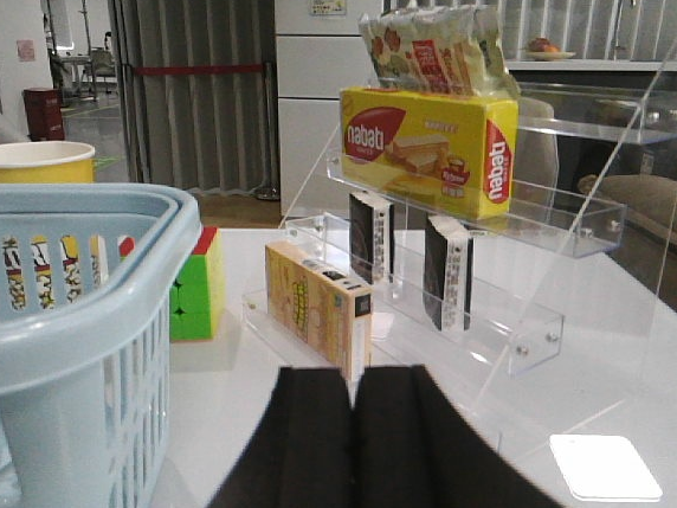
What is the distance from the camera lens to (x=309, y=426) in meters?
0.09

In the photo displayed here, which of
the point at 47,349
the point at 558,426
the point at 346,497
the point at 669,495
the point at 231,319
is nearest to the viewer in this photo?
the point at 346,497

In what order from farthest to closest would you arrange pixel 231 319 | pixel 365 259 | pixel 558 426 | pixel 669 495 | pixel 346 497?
1. pixel 231 319
2. pixel 365 259
3. pixel 558 426
4. pixel 669 495
5. pixel 346 497

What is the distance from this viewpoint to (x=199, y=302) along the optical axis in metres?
0.56

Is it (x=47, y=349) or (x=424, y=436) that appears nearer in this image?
(x=424, y=436)

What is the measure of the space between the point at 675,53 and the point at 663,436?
0.28m

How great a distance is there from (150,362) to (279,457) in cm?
27.1

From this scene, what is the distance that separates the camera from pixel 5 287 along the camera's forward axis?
404 mm

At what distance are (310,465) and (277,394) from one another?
0.02 meters

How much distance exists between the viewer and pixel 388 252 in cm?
51.3

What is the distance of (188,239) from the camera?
1.079ft

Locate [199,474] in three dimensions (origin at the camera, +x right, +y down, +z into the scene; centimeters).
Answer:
(-9.5, 15.0, 40.2)

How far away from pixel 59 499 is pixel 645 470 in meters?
0.37

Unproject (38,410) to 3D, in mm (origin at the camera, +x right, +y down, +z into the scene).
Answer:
(-112, 58, 221)

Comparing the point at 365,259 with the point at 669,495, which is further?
the point at 365,259

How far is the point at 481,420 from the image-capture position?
1.508 ft

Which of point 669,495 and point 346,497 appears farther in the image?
point 669,495

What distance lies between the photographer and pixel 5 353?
7.83 inches

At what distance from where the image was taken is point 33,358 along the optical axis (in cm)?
20.3

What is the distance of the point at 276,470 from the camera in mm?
83

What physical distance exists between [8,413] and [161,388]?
0.17m

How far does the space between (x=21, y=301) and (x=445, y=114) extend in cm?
34.3

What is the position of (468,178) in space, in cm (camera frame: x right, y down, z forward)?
(10.3, -6.0, 46.4)
